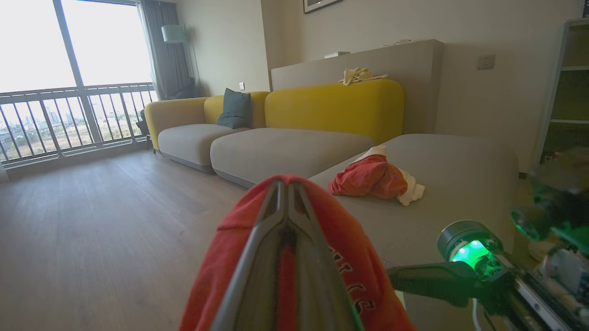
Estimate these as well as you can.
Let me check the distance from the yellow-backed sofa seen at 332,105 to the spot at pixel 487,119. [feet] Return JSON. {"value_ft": 3.2}
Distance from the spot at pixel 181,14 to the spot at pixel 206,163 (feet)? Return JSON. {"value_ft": 8.9}
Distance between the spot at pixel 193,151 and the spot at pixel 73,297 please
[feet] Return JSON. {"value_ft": 4.0}
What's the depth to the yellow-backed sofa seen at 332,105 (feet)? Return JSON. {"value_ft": 5.0}
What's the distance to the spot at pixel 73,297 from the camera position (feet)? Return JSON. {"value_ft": 2.6}
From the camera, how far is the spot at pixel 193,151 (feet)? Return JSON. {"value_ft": 6.1}
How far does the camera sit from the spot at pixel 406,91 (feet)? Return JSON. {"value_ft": 4.6}
